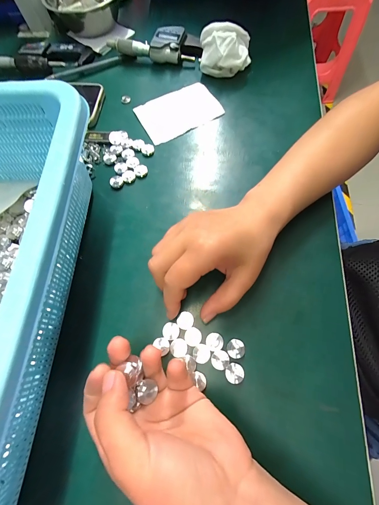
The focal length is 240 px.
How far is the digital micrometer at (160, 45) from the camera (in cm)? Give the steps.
Edges: (107, 45), (200, 45)
Actual span ~ 13.9 cm
Apparent span = 200 - 107 = 93 px
Depth = focal length * actual span / apparent span = 240 * 13.9 / 93 = 35.9 cm
